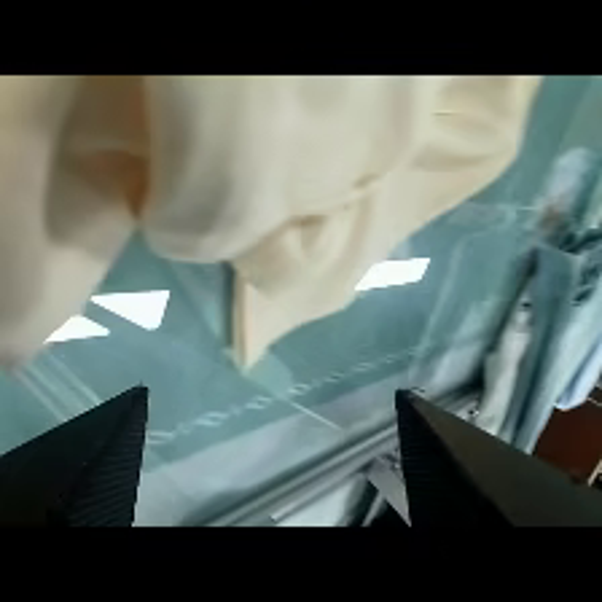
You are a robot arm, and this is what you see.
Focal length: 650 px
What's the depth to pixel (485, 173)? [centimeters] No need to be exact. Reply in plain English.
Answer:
The estimated depth of pixel (485, 173) from the camera is 39 centimeters.
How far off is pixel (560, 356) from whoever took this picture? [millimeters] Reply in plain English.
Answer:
Pixel (560, 356) appears at a camera distance of 625 millimeters.
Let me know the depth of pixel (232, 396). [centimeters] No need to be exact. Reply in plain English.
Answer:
Looking through the camera, pixel (232, 396) is about 31 centimeters away.
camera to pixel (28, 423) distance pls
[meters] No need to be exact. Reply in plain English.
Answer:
The camera sees pixel (28, 423) at a depth of 0.22 meters.
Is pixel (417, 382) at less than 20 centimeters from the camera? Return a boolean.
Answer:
False
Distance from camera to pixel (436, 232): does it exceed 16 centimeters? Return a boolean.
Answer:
True
